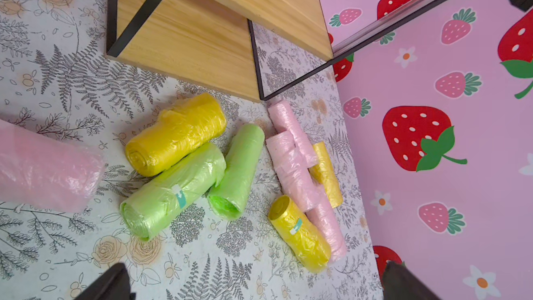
A pointer held at the yellow roll at pixel (x=191, y=123) should indicate the pink roll at pixel (x=280, y=111). Which way in the image does it aim horizontally, right or left?
Right
If the arm jogs its gripper a bit to the left in the camera image, does that move it away from or toward the yellow roll at pixel (x=191, y=123)?
Toward
If a gradient fades the image to black at its top edge, which of the pink roll at pixel (x=280, y=111) or the plain green roll at pixel (x=229, y=194) would be dimmed more?
The pink roll
